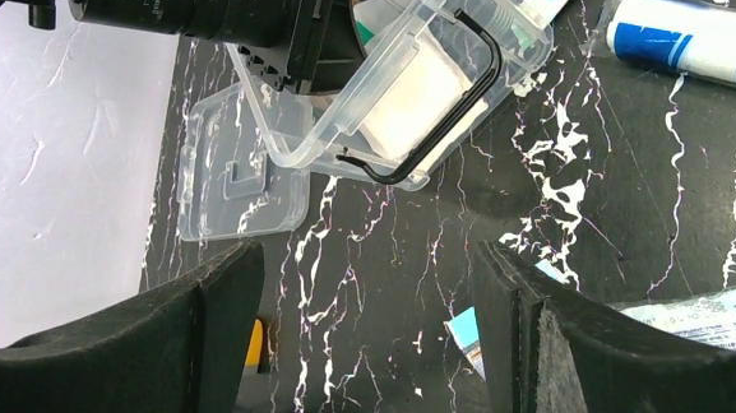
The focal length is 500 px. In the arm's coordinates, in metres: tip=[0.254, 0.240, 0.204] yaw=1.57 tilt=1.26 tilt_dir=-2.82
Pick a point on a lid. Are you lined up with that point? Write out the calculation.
Lid: at (235, 194)
Spot straight below the gripper: (606, 280)
Error right in the image: about -0.392 m
Error up in the image: about 0.115 m
Image right, in the arm's axes = (cos(yaw), sin(yaw)) = (cos(1.57), sin(1.57)) = (0.001, 1.000)
Image up, in the arm's axes = (-sin(yaw), cos(yaw)) = (-1.000, 0.001)
Move = error right * image right + error up * image up = -0.392 * (0.001, 1.000) + 0.115 * (-1.000, 0.001) = (-0.115, -0.392) m
Target = tip + move = (0.254, 0.240) + (-0.115, -0.392) = (0.139, -0.152) m
Distance to move = sqrt((-0.115)^2 + (-0.392)^2) = 0.409 m
Lined up (within 0.02 m)? 0.409 >= 0.02, so no
